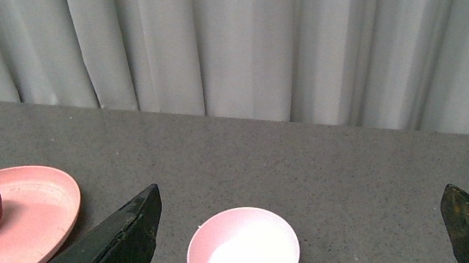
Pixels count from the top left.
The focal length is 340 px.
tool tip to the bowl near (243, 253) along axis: 0.205 m
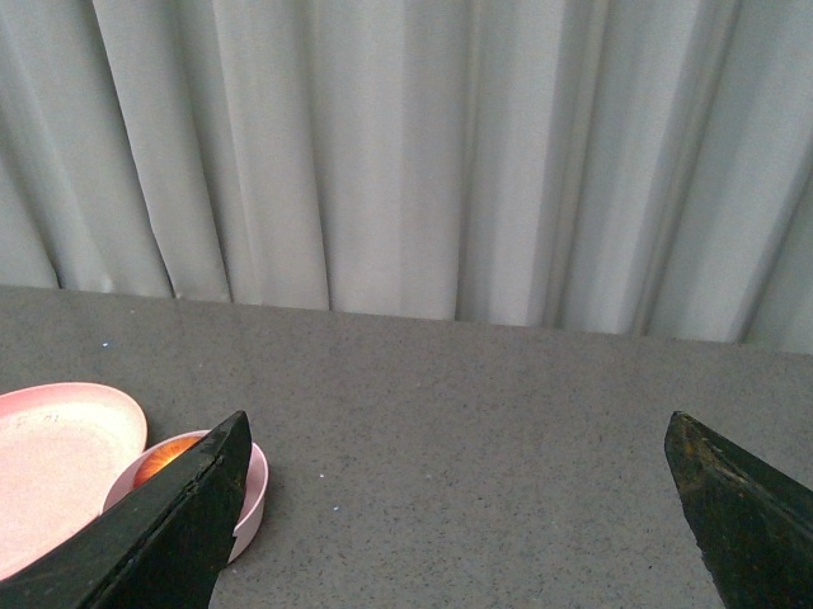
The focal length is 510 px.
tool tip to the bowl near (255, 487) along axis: 0.201 m
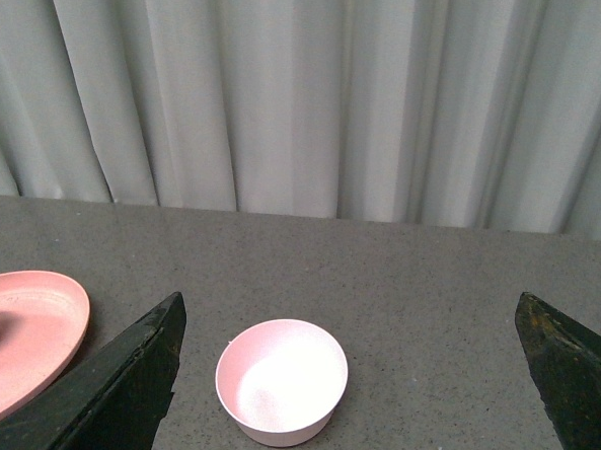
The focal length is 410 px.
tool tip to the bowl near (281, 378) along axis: 0.199 m
